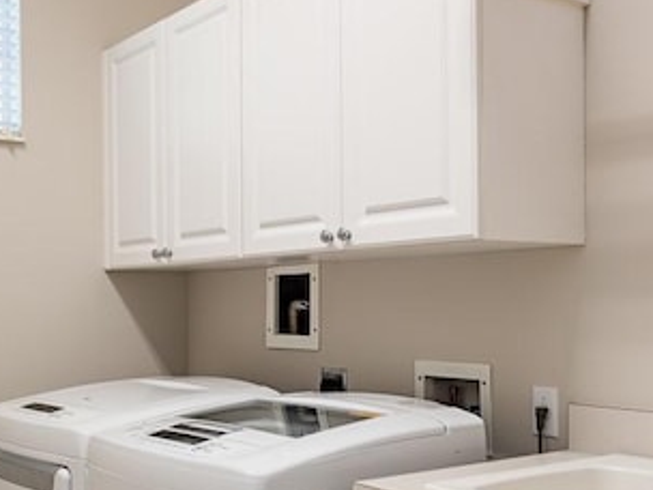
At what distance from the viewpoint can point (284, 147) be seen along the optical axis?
2242 mm

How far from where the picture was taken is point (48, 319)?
2921 mm

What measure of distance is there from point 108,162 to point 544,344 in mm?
1656

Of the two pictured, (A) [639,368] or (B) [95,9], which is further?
(B) [95,9]

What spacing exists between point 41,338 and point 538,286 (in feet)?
5.43

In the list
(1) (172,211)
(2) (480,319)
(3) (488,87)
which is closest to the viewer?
(3) (488,87)

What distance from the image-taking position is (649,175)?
1.86m

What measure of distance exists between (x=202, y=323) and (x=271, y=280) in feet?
1.50

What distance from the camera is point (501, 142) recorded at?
1.80m

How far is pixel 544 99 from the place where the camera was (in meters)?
1.89

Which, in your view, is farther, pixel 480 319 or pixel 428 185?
pixel 480 319

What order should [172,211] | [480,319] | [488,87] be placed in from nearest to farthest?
[488,87], [480,319], [172,211]

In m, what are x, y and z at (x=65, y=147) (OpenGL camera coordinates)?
(-0.87, 0.32, -2.99)

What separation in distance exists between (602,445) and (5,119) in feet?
6.79

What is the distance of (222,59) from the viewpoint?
247 centimetres

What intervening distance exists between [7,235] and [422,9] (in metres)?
1.62

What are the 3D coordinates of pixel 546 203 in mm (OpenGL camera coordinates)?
(446, 83, -1880)

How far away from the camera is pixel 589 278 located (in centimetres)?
196

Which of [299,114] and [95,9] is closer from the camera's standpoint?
[299,114]

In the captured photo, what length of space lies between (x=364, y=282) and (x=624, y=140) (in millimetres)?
859

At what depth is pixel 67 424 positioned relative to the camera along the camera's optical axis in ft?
6.86

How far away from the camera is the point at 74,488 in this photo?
2020 mm

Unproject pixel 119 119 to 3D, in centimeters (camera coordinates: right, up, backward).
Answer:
(-69, 41, -299)
